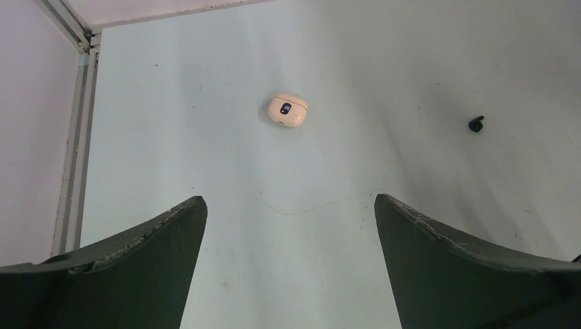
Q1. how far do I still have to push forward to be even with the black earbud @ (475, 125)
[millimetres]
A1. 225

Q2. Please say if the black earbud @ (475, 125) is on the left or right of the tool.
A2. right

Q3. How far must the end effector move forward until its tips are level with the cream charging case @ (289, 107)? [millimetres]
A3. 242

